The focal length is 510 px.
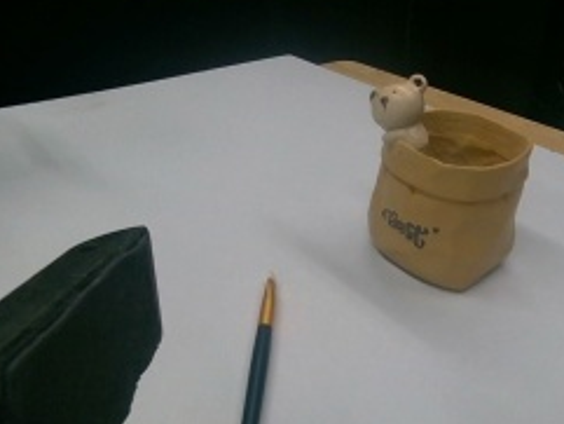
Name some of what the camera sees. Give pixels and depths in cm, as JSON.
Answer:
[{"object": "tiny bear", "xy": [399, 108], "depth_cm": 25.1}]

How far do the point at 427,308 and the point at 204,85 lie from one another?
1.379 ft

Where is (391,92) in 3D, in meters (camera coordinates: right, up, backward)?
(0.056, 0.060, -0.252)

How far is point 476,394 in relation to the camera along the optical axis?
0.211 meters

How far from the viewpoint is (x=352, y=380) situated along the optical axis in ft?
0.740

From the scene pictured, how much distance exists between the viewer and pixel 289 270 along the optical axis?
296 mm

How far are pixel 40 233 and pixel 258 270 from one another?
0.482 feet

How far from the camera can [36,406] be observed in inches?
2.47

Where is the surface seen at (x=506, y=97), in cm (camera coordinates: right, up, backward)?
(73.1, 37.4, -156.5)

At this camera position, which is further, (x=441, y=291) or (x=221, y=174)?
(x=221, y=174)

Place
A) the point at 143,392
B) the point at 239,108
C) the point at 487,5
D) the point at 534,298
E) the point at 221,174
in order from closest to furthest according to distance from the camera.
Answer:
the point at 143,392 → the point at 534,298 → the point at 221,174 → the point at 239,108 → the point at 487,5

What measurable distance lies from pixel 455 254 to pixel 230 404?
130mm

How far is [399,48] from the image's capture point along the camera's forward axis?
1438 mm

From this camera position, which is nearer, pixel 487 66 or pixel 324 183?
pixel 324 183

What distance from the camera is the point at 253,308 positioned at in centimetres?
27.1

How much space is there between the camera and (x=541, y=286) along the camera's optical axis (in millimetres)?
267

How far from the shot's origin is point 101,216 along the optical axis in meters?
0.361

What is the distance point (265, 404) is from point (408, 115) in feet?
0.497
